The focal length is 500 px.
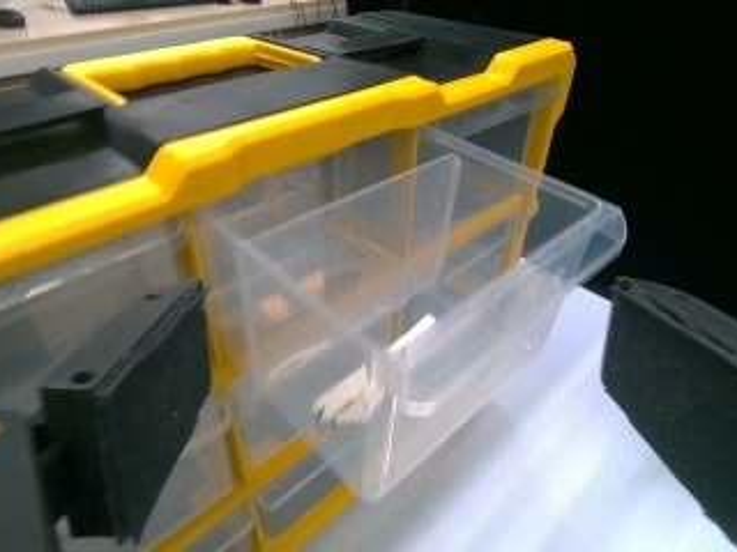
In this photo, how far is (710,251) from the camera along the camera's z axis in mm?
1121

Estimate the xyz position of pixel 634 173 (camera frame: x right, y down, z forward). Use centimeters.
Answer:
(60.2, -23.3, 114.8)

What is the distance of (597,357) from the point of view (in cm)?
52.9

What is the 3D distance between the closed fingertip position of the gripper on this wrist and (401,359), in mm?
15

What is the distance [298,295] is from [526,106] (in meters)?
0.207

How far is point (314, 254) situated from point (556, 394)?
0.380 metres

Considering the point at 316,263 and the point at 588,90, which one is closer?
the point at 316,263

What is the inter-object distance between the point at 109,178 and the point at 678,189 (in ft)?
3.995

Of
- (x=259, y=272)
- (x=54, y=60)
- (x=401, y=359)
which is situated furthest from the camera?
(x=54, y=60)

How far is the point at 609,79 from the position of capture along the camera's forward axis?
1105mm

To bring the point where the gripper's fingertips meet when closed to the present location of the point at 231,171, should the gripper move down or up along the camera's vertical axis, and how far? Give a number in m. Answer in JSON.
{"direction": "up", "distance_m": 0.043}

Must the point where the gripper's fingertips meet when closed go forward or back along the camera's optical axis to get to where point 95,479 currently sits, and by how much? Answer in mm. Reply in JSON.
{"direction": "back", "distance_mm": 49}

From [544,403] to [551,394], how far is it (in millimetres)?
15

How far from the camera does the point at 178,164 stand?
157 millimetres

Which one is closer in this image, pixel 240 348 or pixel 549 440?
pixel 240 348

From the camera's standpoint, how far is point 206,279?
0.189 meters

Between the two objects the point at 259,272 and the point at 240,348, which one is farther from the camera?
the point at 240,348

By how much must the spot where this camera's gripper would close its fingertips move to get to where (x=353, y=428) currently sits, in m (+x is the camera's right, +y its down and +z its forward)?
(-0.011, 0.040, 0.041)

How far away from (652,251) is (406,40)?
114.0 centimetres

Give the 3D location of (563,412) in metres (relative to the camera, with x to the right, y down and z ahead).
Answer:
(0.181, 0.128, 0.470)

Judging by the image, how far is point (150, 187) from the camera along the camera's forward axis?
15.7 cm

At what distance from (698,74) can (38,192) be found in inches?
46.25

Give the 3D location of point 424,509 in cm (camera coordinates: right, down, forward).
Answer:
(4.4, 18.3, 39.1)

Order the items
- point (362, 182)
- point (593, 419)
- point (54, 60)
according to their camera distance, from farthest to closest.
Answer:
point (54, 60) → point (593, 419) → point (362, 182)

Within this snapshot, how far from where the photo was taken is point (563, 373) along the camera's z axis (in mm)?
510

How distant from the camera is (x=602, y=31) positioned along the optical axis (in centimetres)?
108.1

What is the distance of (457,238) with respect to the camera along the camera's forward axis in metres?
0.252
